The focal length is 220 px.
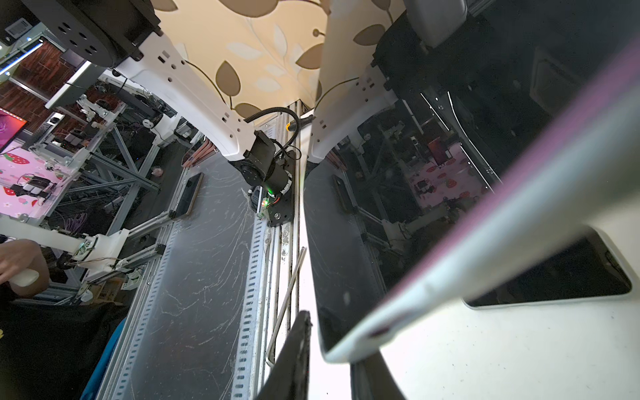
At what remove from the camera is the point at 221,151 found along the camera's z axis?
41.8 centimetres

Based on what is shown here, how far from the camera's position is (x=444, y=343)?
0.890ft

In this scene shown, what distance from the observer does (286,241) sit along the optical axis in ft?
1.54

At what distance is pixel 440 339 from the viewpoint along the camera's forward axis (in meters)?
0.28

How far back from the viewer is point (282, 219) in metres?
0.49

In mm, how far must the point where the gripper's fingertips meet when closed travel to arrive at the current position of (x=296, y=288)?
336

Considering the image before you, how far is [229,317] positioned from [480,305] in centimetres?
43.5

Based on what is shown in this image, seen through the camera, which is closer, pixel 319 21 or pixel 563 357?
pixel 563 357

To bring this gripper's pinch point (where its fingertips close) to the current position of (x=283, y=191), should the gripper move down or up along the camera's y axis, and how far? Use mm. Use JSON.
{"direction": "up", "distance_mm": 58}

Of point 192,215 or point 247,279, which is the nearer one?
point 247,279

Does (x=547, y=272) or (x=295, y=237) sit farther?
(x=295, y=237)

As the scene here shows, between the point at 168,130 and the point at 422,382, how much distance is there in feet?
4.64

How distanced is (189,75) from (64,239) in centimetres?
82.6

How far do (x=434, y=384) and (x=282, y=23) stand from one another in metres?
0.72

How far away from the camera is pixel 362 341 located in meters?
0.07

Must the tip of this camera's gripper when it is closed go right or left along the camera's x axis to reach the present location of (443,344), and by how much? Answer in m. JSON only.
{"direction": "right", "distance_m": 0.140}

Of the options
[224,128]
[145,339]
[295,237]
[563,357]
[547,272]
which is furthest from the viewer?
[145,339]

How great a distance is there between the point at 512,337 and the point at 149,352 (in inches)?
27.76

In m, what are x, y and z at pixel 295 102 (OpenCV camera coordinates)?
(-0.107, -0.281, 0.727)

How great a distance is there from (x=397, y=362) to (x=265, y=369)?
0.22 metres

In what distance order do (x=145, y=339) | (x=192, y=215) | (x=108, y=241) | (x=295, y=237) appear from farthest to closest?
1. (x=108, y=241)
2. (x=192, y=215)
3. (x=145, y=339)
4. (x=295, y=237)

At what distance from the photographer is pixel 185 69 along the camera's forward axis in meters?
0.33

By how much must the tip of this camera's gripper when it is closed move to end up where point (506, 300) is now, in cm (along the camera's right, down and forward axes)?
(20.4, 6.3, 16.2)

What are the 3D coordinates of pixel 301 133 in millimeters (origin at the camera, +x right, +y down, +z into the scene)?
(-73, -160, 626)

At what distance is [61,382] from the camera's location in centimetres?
64.7

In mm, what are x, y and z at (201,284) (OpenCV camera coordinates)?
(-303, 201, 537)

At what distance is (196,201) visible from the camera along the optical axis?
0.74 metres
